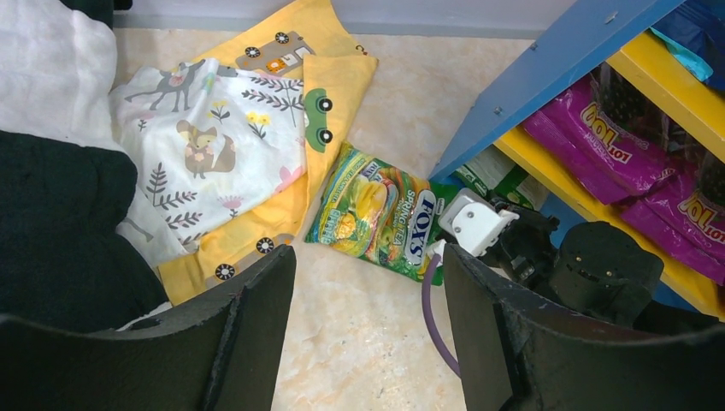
Judge whether the spot at (376, 61) lies more than 800 mm away from the camera. no
Say whether the spot at (204, 205) is located less than 800 mm from the camera that shot this. yes
So how far away from us is the spot at (227, 231) in this picture, in millimeters? 392 mm
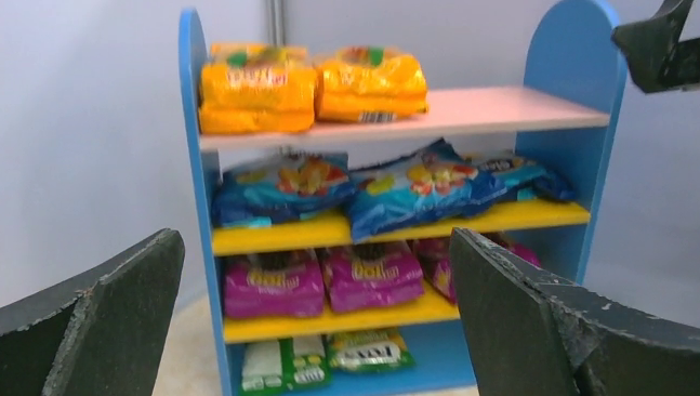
Judge whether the spot at (90, 176) lies more than 1200 mm away from the camera. no
Say whether the spot at (343, 377) is located less than 1000 mm from the camera that shot this. yes
So how far away from us is the spot at (92, 303) in this picture, in millimeters? 87 mm
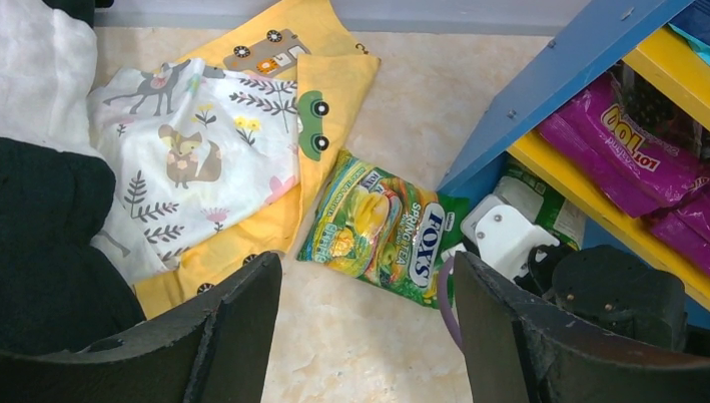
Judge whether the spot at (321, 129) lies more than 200 mm away from the camera. yes
Say whether the spot at (239, 240) is located less than 200 mm from the camera that shot this. no
So how far away from us is the spot at (227, 234) in this picture, in millimeters? 425 mm
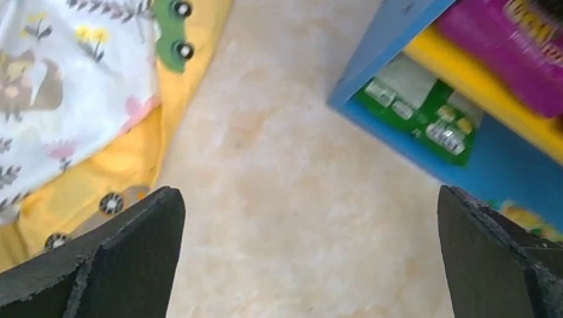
Judge whether the spot at (128, 271) lies more than 60 mm away from the camera. yes
Say whether the spot at (56, 17) is located less than 200 mm from the camera that shot this. no
So how far away from us is the spot at (300, 115) in this picture, in millimeters? 520 mm
